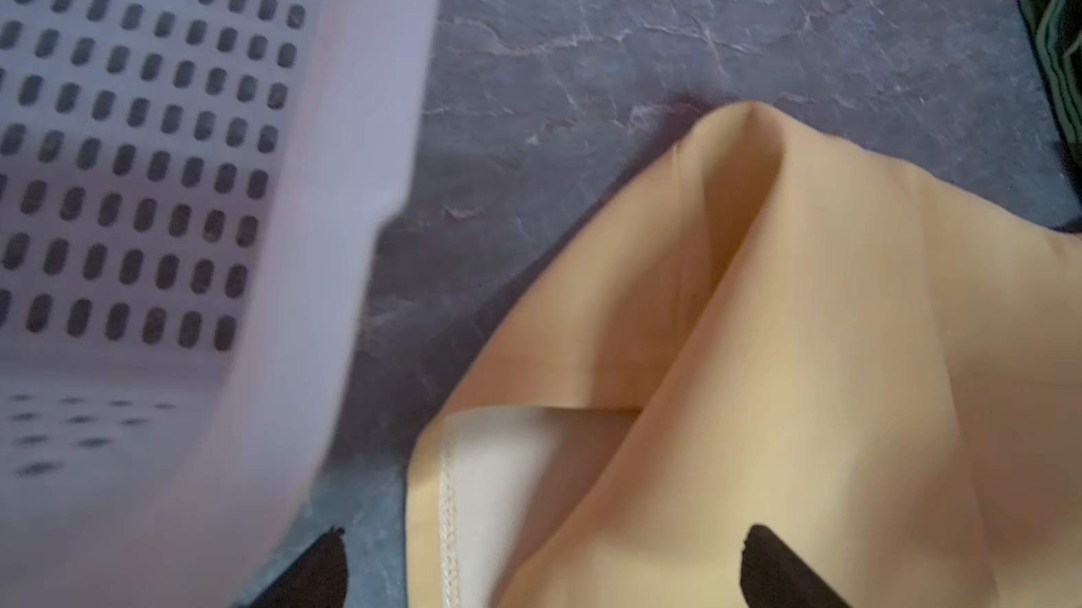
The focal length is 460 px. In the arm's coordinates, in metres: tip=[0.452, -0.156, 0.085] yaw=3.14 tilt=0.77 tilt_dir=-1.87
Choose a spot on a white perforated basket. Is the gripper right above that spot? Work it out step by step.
White perforated basket: pixel (158, 48)
Going straight down, the gripper lands at: (490, 499)
Offset right in the picture ≈ -0.116 m
Offset up in the picture ≈ 0.138 m
Picture right, in the arm's axes = (cos(yaw), sin(yaw)) = (cos(3.14), sin(3.14)) = (-1.000, 0.002)
Picture up, in the arm's axes = (-sin(yaw), cos(yaw)) = (-0.002, -1.000)
Move = offset right × picture right + offset up × picture up = -0.116 × (-1.000, 0.002) + 0.138 × (-0.002, -1.000) = (0.116, -0.138) m
New position = tip + move = (0.452, -0.156) + (0.116, -0.138) = (0.568, -0.294) m
Length of the move = √(0.116² + (-0.138)²) = 0.180 m
Lined up (within 0.02 m)? 0.180 ≥ 0.02, so no
